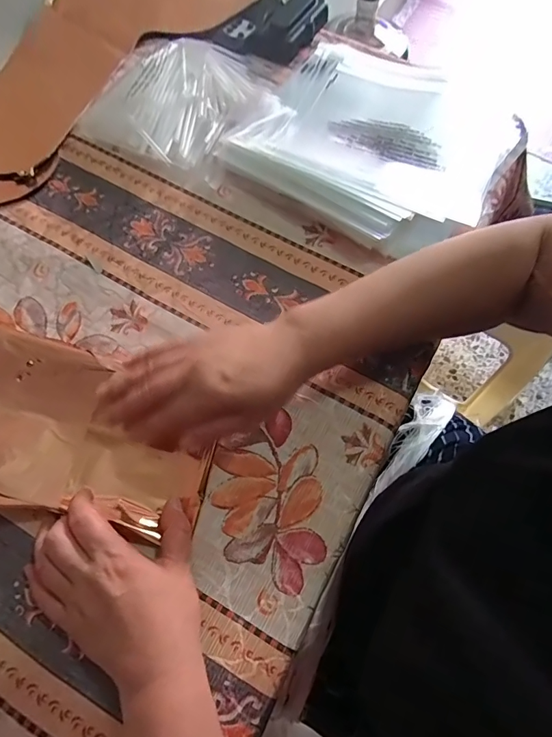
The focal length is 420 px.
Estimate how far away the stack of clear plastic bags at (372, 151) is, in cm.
44.8
